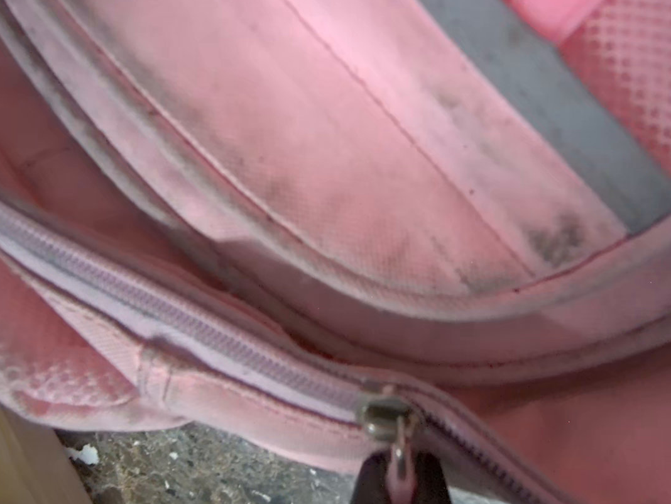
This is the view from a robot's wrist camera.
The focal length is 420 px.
Where along the depth axis is the surface at (200, 477), counting from the camera?
A: 18.2 cm
B: 34.9 cm
A
What's the camera's distance to the bag @ (318, 107)?
A: 8.2 cm
B: 16.1 cm
A
How much distance separates the camera from the surface at (150, 358)?
A: 6.4 cm
B: 4.0 cm
C: 16.7 cm
D: 10.4 cm
D
Need depth of the surface at (475, 150) from the camera.
A: 11.3 cm
B: 7.0 cm
B
Quick one: depth of the surface at (358, 87)?
A: 7.8 cm
B: 14.9 cm
A
